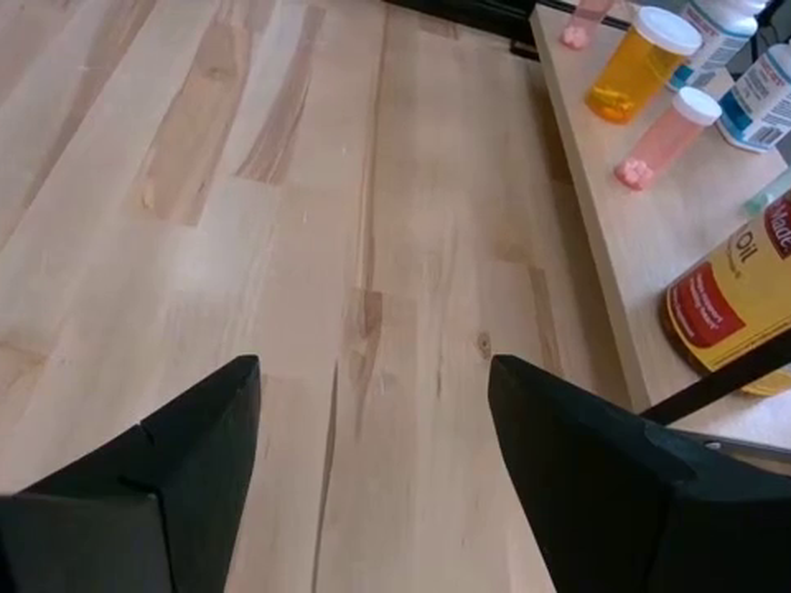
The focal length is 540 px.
The straight-line distance between the gripper tips and the white bottle @ 786,84 is 43.6cm.
